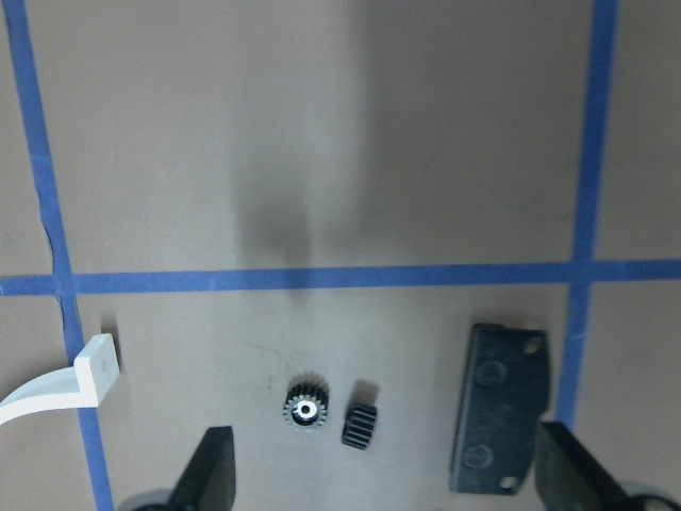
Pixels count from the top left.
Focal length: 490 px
[request] remaining gripper advance to the small black toothed bearing gear at (360,419)? Answer in a sentence.
[reply] Along the tool axis, the small black toothed bearing gear at (360,419) sits beyond the tool tip by 0.077 meters.
[request] aim check on the small black toothed bearing gear at (360,419), tolerance 0.05 meters
[reply] Yep
